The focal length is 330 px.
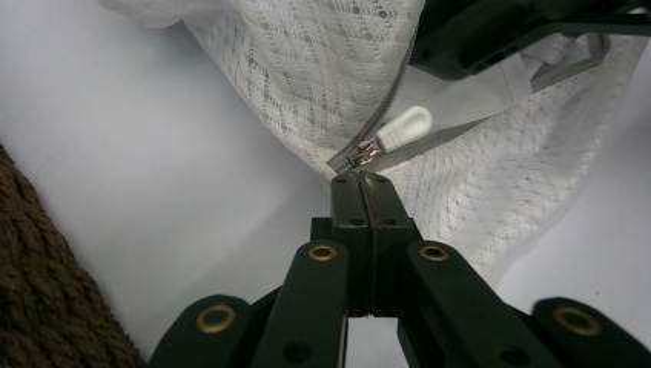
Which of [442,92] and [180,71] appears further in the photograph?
[180,71]

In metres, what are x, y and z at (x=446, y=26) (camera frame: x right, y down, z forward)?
(0.038, -0.049, 0.103)

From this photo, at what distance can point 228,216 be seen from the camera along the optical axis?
141 millimetres

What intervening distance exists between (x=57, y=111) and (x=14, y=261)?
0.084 m

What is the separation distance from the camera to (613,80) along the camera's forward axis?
16.6cm

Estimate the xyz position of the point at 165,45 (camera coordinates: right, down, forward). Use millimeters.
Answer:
(-81, -70, 167)

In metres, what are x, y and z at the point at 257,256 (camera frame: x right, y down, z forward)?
(-0.028, 0.030, 0.137)

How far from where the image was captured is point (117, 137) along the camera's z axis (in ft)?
0.492

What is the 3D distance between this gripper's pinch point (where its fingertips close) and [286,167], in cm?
4.8

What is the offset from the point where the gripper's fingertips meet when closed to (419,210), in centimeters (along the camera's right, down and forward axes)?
(2.8, 0.3, 2.1)

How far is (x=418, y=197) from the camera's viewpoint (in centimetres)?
13.5

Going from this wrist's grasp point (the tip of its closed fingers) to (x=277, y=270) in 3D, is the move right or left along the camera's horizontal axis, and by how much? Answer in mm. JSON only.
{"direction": "left", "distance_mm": 29}

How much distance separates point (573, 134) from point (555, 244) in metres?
0.057

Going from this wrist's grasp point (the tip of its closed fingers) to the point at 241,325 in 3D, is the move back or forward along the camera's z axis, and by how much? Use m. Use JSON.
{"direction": "back", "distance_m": 0.067}

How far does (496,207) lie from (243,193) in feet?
0.363

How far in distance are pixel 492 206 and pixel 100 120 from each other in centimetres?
18.0

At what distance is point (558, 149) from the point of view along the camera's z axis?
15.8 cm

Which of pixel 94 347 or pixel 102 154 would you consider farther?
pixel 102 154

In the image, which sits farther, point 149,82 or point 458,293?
point 149,82

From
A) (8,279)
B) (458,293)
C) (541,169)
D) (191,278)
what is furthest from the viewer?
(541,169)

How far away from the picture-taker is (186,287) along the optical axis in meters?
0.132

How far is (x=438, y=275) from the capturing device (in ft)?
0.179

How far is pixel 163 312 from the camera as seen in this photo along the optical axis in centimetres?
12.8

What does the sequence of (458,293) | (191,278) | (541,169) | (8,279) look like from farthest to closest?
(541,169), (191,278), (8,279), (458,293)

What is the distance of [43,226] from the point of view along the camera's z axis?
12.0 cm

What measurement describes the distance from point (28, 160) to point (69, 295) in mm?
75

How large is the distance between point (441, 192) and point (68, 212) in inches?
6.20
